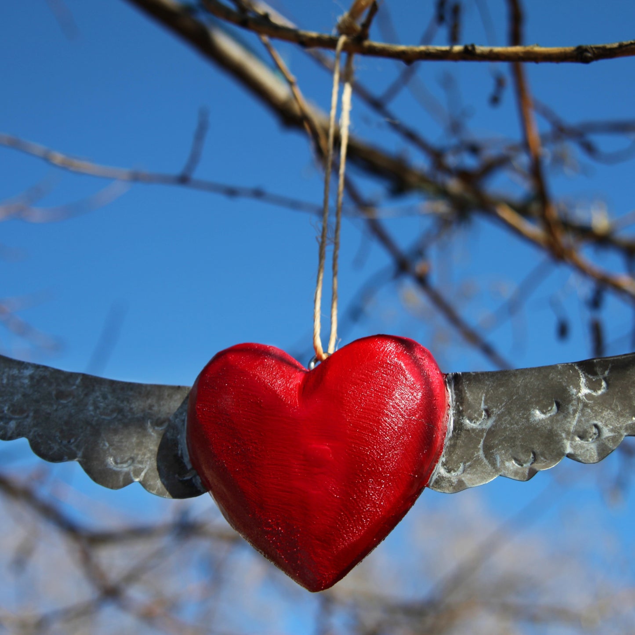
### How much distance separates the camera from the twine string at (323, 234) in centimetres? Answer in JSON.
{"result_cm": 32.1}

### Give the depth of the heart relative to the camera. Report lengths in centimetres. Answer in JSON.
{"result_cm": 28.5}

### Let me know the depth of pixel (102, 435). Report lengths in centimetres. Answer in JSON.
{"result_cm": 30.3}

### From this vantage point, how far off is pixel (585, 431) in centimetres? Answer in JSON.
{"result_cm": 28.6}

### Could you estimate how far pixel (323, 375) is from the camera in centimetres? Answer in JSON.
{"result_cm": 29.6}

